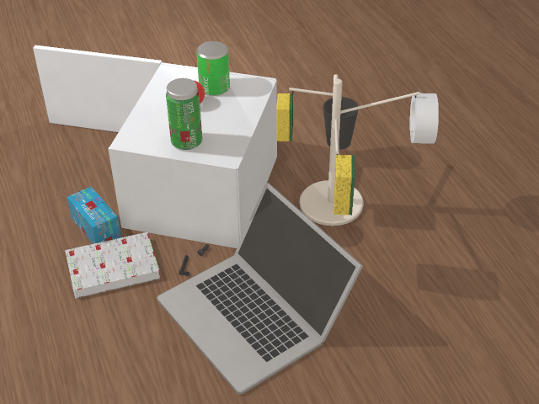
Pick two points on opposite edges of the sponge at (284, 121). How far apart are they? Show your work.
Real size ≈ 10.5 cm
Opposite edges: (284, 93), (284, 140)
Apparent size = 140 − 93 = 47 px
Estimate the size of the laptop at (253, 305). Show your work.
Real size ≈ 35.6 cm
Opposite edges: (205, 356), (324, 231)
Apparent size = √((324 − 205)² + (356 − 231)²) = 173 px
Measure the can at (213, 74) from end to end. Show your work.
Real size ≈ 12.7 cm
Opposite edges: (211, 41), (215, 95)
Apparent size = √((215 − 211)² + (95 − 41)²) = 54 px
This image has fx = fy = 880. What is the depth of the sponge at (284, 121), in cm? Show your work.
Distance = focal length × real size / apparent size = 880 × 10.5 / 47 = 196.6 cm
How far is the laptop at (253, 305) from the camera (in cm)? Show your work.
Distance = focal length × real size / apparent size = 880 × 35.6 / 173 = 181.1 cm
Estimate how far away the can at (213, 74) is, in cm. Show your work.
Distance = focal length × real size / apparent size = 880 × 12.7 / 54 = 207.0 cm
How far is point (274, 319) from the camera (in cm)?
188.4
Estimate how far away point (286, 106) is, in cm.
191.6
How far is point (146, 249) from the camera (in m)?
2.023
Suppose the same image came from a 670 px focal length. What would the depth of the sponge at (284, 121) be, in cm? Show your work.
Distance = focal length × real size / apparent size = 670 × 10.5 / 47 = 149.7 cm
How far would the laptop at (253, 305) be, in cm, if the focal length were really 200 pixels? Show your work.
Distance = focal length × real size / apparent size = 200 × 35.6 / 173 = 41.2 cm
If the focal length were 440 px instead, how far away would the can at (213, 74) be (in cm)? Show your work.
Distance = focal length × real size / apparent size = 440 × 12.7 / 54 = 103.5 cm
